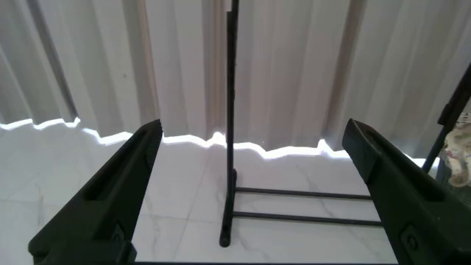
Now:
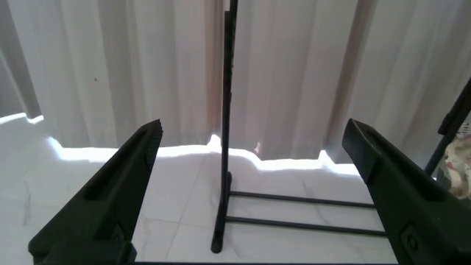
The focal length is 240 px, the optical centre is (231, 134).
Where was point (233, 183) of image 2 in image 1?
[239, 179]
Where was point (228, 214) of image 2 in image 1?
[235, 210]
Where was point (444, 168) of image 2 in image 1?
[444, 158]
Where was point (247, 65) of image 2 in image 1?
[249, 63]
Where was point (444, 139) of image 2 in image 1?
[444, 129]
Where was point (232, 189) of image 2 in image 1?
[237, 185]
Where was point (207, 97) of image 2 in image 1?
[211, 96]
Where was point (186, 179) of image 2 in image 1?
[192, 177]
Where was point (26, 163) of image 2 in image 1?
[36, 166]
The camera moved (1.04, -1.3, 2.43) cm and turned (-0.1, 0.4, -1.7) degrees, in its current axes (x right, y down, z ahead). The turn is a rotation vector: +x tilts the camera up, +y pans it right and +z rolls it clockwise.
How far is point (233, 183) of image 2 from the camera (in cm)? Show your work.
In image 1: (239, 179)
Lens distortion: small
Corrected for the turn = (239, 179) rotated by (0.1, -0.4, 1.7) degrees = (236, 179)
Parallax in y = 179 - 183 = -4 px, too small to triangulate
Depth by eye: about 114.5 cm
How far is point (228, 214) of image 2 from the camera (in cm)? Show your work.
In image 1: (235, 210)
Lens distortion: small
Corrected for the turn = (235, 210) rotated by (0.1, -0.4, 1.7) degrees = (231, 210)
Parallax in y = 210 - 214 = -4 px, too small to triangulate
Depth by eye: about 99.3 cm
